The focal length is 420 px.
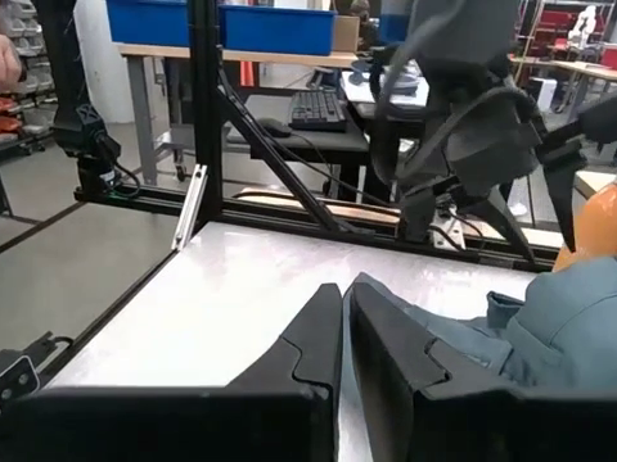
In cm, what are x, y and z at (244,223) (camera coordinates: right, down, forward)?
(-11.5, -1.3, 74.6)

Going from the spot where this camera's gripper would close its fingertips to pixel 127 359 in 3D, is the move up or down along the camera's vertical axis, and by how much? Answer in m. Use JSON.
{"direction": "down", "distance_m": 0.122}

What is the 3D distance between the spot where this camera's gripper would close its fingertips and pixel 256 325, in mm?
424

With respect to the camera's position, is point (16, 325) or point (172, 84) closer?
point (16, 325)

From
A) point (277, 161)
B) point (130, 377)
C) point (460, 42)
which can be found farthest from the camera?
point (277, 161)

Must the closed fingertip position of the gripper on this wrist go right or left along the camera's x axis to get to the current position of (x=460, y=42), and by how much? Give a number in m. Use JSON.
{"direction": "right", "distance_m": 0.080}

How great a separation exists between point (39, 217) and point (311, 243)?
2266mm

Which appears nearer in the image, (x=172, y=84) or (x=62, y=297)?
(x=62, y=297)

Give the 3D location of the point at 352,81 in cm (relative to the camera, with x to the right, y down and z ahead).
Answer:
(12.7, -42.9, 118.2)

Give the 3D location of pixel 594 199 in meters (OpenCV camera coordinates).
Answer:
(0.334, -0.037, 0.477)

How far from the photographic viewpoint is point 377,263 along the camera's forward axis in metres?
0.661

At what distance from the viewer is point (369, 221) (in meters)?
0.747

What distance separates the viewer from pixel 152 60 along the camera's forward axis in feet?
7.285

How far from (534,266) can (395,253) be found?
21.8cm

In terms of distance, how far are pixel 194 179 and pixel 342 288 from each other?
302mm

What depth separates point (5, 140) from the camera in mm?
2890

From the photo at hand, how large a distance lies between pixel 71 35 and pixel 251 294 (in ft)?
1.620

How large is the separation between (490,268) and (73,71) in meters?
0.738

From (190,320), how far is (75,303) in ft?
4.931

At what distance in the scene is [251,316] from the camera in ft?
1.735

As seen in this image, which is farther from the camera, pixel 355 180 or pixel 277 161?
pixel 355 180

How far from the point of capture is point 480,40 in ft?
0.793

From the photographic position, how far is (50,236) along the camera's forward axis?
7.255 feet

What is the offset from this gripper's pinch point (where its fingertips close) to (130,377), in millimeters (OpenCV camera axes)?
(-196, 134, 316)

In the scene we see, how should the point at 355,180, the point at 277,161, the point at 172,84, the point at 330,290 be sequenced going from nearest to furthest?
the point at 330,290
the point at 277,161
the point at 355,180
the point at 172,84

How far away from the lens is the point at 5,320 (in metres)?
1.634

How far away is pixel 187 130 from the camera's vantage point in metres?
2.499
